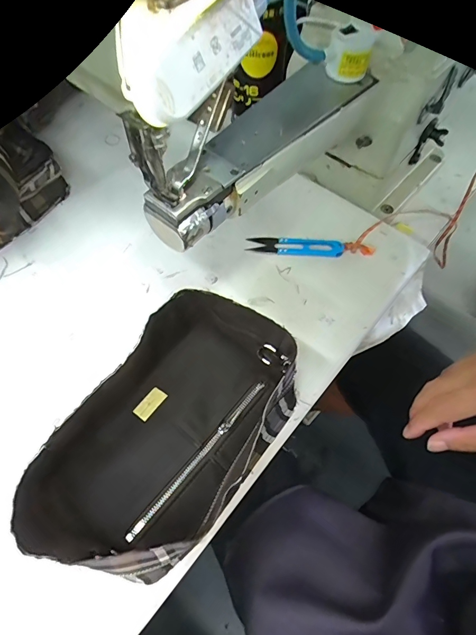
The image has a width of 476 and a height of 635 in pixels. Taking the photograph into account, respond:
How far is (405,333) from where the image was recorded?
0.55m

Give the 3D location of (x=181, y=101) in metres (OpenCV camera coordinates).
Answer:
(-0.023, -0.087, 0.159)

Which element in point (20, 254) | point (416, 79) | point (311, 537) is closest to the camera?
point (416, 79)

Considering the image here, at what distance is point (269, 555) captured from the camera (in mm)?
372

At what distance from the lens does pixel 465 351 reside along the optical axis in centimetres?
67.3

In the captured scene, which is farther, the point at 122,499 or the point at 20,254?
the point at 20,254

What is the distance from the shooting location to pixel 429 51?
33.7 centimetres

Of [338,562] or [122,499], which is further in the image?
[338,562]

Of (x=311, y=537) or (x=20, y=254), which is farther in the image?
(x=20, y=254)

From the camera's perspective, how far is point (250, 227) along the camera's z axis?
0.45m

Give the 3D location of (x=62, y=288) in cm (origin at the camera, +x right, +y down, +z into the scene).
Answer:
(-18.4, -3.1, 41.5)

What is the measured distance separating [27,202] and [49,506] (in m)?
0.33

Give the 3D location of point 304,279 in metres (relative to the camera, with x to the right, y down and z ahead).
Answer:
(0.069, -0.039, 0.406)

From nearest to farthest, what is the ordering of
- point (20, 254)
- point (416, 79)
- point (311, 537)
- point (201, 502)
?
point (201, 502) → point (416, 79) → point (311, 537) → point (20, 254)

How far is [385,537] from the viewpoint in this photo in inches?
17.14

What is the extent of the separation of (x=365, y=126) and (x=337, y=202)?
90 millimetres

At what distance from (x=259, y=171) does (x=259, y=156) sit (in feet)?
0.03

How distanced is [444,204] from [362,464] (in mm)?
759

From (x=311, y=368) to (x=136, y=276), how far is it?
7.96 inches

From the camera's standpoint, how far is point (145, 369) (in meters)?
0.34

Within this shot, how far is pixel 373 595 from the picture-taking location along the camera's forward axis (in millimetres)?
344

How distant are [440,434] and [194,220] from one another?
27.8cm

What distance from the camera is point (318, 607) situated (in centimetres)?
33.7
